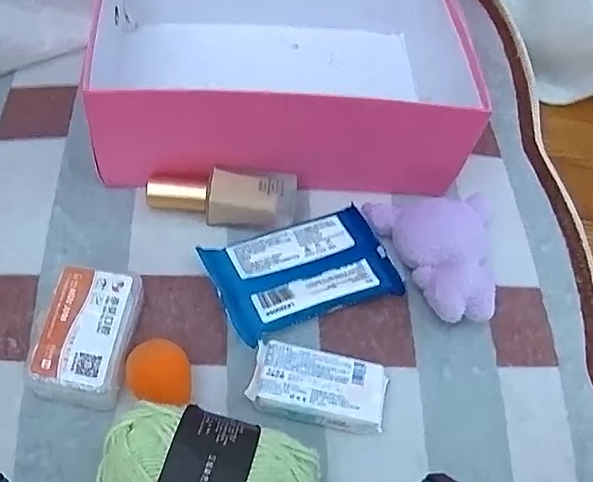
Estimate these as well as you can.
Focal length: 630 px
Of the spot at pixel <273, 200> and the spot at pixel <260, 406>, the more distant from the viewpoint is the spot at pixel <273, 200>.
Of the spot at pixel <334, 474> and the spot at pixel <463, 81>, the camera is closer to the spot at pixel <334, 474>.
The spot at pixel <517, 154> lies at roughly 0.565 m from the camera.
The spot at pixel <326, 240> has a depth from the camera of 0.453 m.
